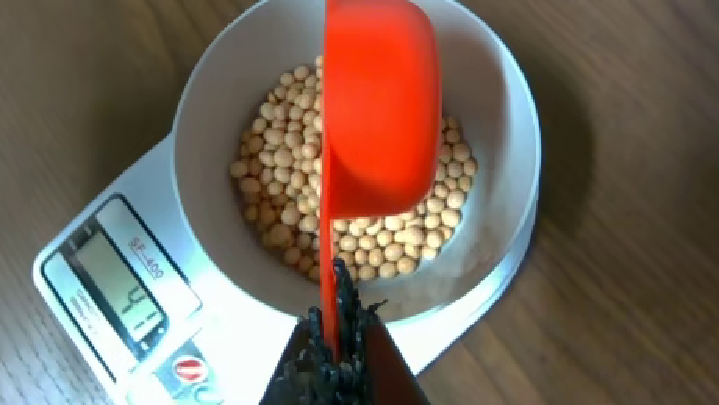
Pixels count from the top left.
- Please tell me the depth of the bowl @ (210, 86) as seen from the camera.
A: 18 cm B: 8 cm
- A
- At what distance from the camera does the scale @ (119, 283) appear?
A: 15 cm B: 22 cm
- B
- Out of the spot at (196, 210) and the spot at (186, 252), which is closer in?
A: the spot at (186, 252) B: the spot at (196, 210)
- B
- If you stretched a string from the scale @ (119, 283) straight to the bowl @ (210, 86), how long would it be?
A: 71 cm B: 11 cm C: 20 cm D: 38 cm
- B
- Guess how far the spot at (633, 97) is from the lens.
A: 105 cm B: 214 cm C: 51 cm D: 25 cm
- D
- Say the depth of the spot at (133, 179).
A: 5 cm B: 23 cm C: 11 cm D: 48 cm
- B
